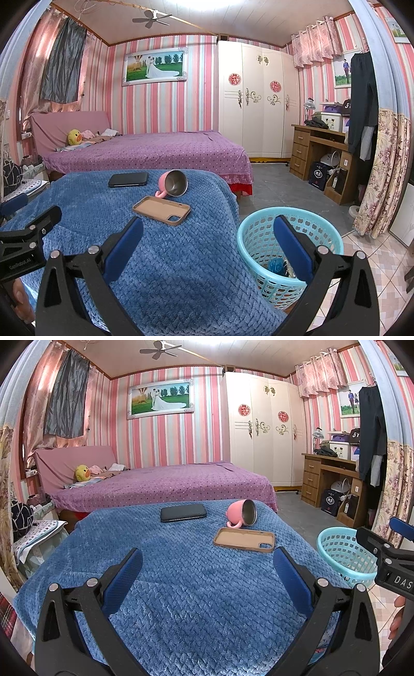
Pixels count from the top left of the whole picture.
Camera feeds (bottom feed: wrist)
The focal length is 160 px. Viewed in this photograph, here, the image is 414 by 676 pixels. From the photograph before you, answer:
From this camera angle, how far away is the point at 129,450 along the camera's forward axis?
2795 mm

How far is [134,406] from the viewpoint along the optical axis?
2.50m

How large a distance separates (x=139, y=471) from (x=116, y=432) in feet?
4.21

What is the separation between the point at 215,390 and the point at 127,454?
2171mm

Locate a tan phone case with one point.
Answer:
[244,539]

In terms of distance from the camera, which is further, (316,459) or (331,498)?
(316,459)

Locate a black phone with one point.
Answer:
[183, 512]

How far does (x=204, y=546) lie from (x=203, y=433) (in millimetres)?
2895

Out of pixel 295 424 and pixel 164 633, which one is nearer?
pixel 164 633

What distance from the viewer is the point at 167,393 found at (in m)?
2.50

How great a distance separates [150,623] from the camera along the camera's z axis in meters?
0.17

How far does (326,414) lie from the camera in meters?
1.81

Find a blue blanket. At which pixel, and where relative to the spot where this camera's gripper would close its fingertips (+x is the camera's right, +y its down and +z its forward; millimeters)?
(181,598), offset (-40, 117, 93)

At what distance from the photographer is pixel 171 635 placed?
6.29 inches

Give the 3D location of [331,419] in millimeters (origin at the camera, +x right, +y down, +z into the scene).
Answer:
(2036, -1400, 1737)

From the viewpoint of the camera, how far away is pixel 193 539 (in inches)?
16.14

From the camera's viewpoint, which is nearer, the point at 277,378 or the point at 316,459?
the point at 316,459

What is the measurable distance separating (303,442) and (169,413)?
2.62 metres

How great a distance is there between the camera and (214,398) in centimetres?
264.3

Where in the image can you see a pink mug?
[242,512]

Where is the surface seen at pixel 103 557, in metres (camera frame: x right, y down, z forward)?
(-0.253, 0.130, 0.315)
